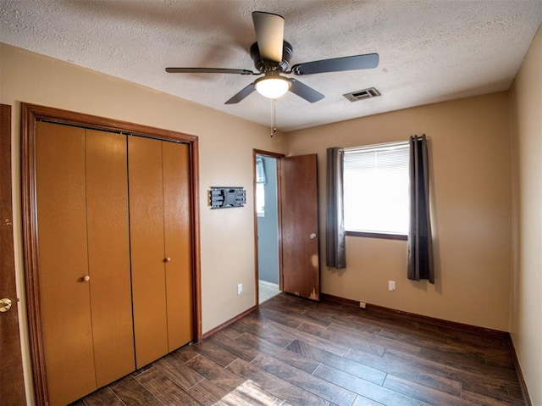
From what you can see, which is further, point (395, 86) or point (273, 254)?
point (273, 254)

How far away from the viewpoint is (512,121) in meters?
2.43

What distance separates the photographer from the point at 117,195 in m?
2.14

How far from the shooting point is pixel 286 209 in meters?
3.96

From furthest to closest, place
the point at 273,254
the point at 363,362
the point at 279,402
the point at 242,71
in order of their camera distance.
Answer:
the point at 273,254 → the point at 363,362 → the point at 279,402 → the point at 242,71

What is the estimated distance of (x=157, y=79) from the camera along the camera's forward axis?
2.17 metres

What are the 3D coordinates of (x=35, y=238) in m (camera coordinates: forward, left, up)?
(1.72, 1.57, -0.24)

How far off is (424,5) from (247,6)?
95 cm

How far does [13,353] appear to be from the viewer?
1.58 metres

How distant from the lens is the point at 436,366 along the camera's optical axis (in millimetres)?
2238

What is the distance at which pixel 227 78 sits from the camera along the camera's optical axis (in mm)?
2160

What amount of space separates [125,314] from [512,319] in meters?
3.58

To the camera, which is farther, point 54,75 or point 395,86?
point 395,86

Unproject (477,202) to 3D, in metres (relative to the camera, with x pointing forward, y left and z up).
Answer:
(2.69, -2.16, 0.01)

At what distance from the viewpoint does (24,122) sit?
167cm

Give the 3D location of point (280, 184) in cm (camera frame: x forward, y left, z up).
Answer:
(405, -15, 29)

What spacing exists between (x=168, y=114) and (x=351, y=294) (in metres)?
3.15

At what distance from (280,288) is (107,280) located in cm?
259

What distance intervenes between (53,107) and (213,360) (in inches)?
95.8

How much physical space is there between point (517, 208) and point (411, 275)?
1188mm

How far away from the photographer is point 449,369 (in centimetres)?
220

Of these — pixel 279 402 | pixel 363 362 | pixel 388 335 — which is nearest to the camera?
pixel 279 402

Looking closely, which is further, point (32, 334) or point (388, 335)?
point (388, 335)
